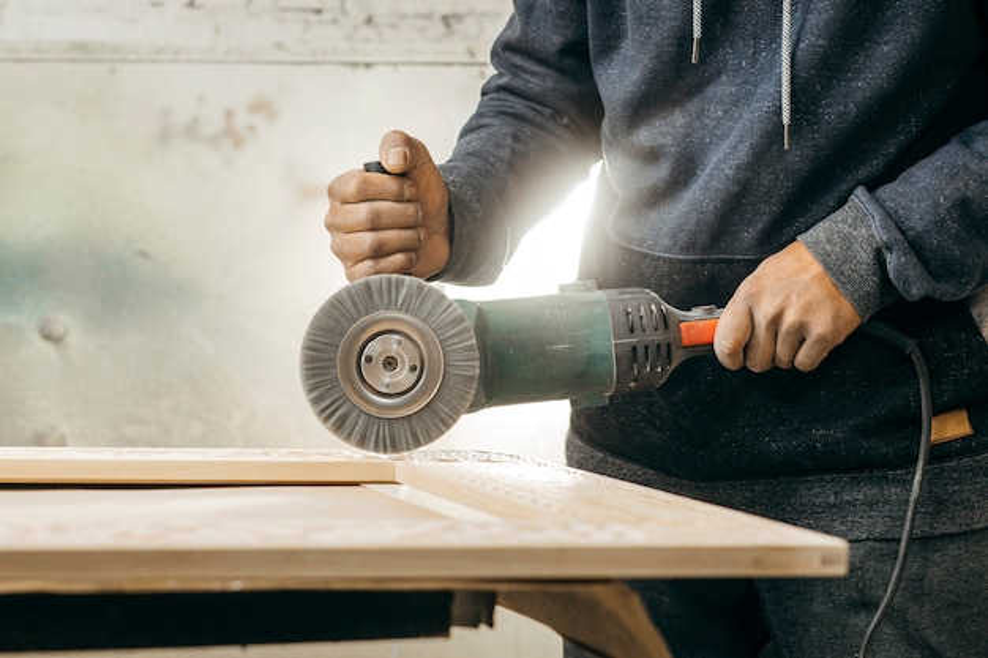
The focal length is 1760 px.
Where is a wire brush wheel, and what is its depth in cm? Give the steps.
Position in the image: (389, 363)
Opposite edges: (303, 387), (475, 341)
Apparent span = √((475 - 303)² + (387 - 341)²) = 178 px
Real span ≈ 13.6 cm
Depth = focal length · real span / apparent span = 1760 · 13.6 / 178 = 134.5 cm
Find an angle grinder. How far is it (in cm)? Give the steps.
Position in the image: (480, 354)
Opposite edges: (303, 373), (714, 329)
Apparent span = √((714 - 303)² + (373 - 329)²) = 413 px
Real span ≈ 31.8 cm
Depth = focal length · real span / apparent span = 1760 · 31.8 / 413 = 135.5 cm
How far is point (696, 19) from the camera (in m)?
1.52
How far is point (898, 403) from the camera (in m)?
1.47
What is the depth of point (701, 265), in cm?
152.7
